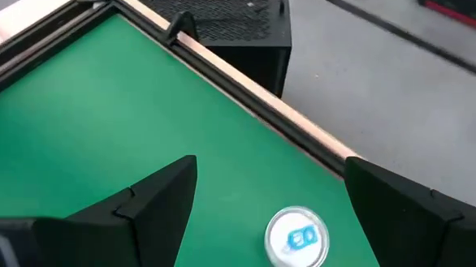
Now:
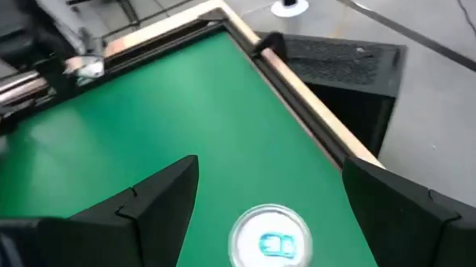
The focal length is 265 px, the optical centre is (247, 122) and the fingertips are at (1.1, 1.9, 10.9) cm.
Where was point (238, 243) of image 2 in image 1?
[271, 240]
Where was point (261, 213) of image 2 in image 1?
[286, 213]
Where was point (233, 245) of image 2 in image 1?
[267, 243]
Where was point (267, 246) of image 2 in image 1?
[297, 240]
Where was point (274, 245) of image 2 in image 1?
[302, 237]
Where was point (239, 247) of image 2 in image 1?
[272, 244]
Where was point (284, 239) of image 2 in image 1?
[308, 230]
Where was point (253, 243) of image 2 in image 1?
[285, 242]
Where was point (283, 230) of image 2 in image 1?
[303, 223]
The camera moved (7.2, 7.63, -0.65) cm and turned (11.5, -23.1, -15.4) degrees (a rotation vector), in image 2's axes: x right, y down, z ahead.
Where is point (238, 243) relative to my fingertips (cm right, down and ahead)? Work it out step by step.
Match in image 1: (271, 240)
Lens distortion: small
Corrected for the turn = (271, 240) rotated by (-11.5, 23.1, 15.4) degrees = (348, 348)
Shift in x = 348 - 238 = 110 px
Pixels from centre = 348 - 247 = 101 px
Depth = (focal length * move right - pixels from centre * move ahead) / shift = (265 * 7.2 - 101 * (-0.65)) / 110 = (1908 - (-65.65)) / 110 = 1973.65 / 110 = 17.9 cm
Right of the camera = (x - centre x) * depth / focal length = (238 - 247) * 17.9 / 265 = -0.6 cm
Down from the camera = (y - centre y) * depth / focal length = (243 - 122) * 17.9 / 265 = 8.2 cm
Offset = (right, down, depth) - fingertips = (-0.6, 8.2, 17.9) - (1.1, 1.9, 10.9) = (-1.7, 6.3, 7.0) cm
Between the fingers? no
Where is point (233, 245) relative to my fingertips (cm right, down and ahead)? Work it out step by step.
Match in image 1: (267, 243)
Lens distortion: small
Corrected for the turn = (267, 243) rotated by (-11.5, 23.1, 15.4) degrees = (342, 350)
Shift in x = 342 - 233 = 109 px
Pixels from centre = 342 - 247 = 95 px
Depth = (focal length * move right - pixels from centre * move ahead) / shift = (265 * 7.2 - 95 * (-0.65)) / 109 = (1908 - (-61.75)) / 109 = 1969.75 / 109 = 18.1 cm
Right of the camera = (x - centre x) * depth / focal length = (233 - 247) * 18.1 / 265 = -1.0 cm
Down from the camera = (y - centre y) * depth / focal length = (245 - 122) * 18.1 / 265 = 8.4 cm
Offset = (right, down, depth) - fingertips = (-1.0, 8.4, 18.1) - (1.1, 1.9, 10.9) = (-2.1, 6.5, 7.2) cm
Between the fingers? no
